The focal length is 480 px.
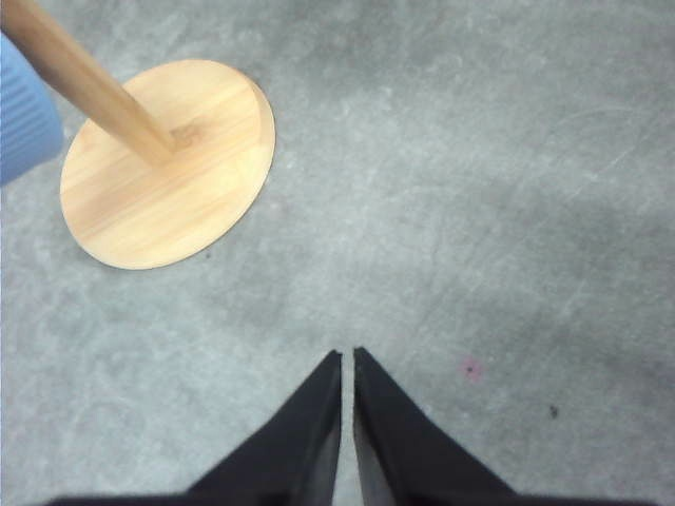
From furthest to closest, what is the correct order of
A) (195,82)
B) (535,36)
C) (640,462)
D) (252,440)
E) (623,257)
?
(195,82)
(535,36)
(623,257)
(640,462)
(252,440)

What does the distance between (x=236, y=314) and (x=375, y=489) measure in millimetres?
183

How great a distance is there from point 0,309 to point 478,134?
312 mm

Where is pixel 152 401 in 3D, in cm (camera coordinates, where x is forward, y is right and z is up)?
(25.1, -10.2, -7.8)

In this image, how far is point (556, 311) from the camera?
0.706 ft

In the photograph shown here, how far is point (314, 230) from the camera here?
26.4 centimetres

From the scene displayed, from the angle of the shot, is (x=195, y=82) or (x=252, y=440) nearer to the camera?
(x=252, y=440)

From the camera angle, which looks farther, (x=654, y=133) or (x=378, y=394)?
(x=654, y=133)

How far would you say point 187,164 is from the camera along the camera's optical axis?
0.289 metres

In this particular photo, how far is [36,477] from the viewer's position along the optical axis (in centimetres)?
25.2

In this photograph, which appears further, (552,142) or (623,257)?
(552,142)

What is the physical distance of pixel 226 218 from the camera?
275 mm

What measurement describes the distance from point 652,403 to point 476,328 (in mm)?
74

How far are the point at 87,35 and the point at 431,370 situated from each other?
0.383m

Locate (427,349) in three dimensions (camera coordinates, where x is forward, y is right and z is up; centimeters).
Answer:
(22.4, 3.8, -4.6)

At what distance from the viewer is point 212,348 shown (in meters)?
0.254

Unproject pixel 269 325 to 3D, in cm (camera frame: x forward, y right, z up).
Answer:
(25.0, -4.0, -3.9)

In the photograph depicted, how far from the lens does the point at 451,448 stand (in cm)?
7.8

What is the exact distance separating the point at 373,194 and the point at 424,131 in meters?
0.047

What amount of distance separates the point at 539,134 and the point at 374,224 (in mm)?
97

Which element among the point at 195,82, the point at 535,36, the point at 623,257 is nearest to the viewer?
the point at 623,257

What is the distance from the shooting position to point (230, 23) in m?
0.348

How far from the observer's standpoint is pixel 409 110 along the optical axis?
278 millimetres
